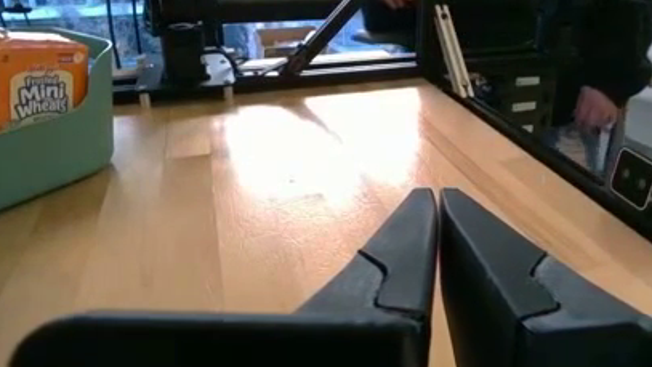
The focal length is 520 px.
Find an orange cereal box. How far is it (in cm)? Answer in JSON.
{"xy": [29, 66], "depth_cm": 42.5}
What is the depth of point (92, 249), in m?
0.390
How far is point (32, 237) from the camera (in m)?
0.400
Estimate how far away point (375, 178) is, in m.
0.506
